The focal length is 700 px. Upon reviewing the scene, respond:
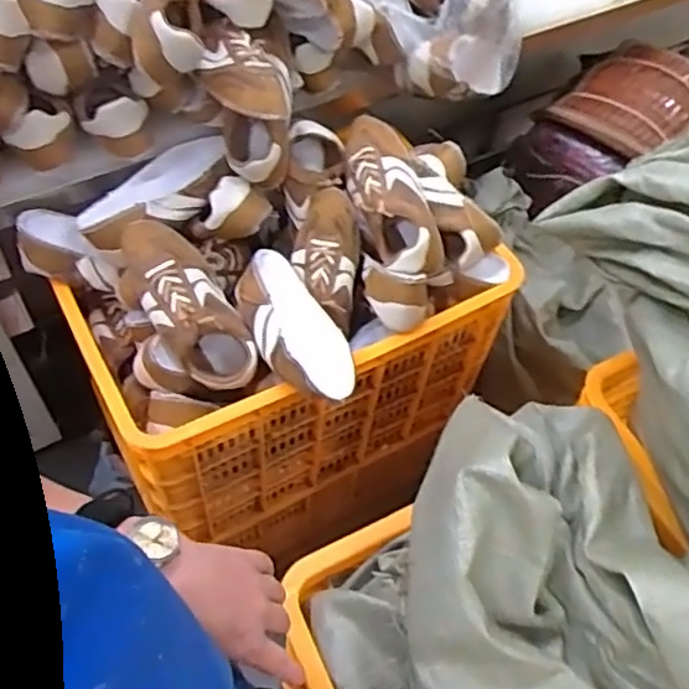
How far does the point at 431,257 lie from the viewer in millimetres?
956

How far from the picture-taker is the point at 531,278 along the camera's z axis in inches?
48.40

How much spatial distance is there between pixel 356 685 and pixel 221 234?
590 millimetres

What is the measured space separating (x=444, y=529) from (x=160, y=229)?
531 mm

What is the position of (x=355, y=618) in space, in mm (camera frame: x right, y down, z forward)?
(10, 254, 650)

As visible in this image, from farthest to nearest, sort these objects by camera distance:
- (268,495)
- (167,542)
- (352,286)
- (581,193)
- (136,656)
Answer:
(268,495)
(352,286)
(581,193)
(167,542)
(136,656)

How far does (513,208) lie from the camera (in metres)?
1.224

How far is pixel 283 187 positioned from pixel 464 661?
65.7cm

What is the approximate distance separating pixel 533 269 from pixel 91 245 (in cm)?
74.1

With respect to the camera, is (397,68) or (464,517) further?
(397,68)

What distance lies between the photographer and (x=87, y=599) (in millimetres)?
271

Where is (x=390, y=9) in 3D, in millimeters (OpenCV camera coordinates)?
(64, -462, 963)

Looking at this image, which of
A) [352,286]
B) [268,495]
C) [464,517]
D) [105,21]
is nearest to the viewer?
[464,517]

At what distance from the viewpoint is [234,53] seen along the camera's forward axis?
2.824 feet

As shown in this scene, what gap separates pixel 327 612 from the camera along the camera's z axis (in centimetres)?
65.9

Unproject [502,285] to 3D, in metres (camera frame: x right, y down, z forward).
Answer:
(0.227, -0.085, 1.008)

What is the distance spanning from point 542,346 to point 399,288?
406mm

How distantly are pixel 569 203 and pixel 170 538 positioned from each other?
0.530 m

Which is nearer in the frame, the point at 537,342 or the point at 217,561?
the point at 217,561

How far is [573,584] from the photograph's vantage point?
62.4 cm

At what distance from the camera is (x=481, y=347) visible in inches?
44.76

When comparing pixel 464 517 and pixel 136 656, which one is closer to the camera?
pixel 136 656

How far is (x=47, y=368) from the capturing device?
138.2 cm
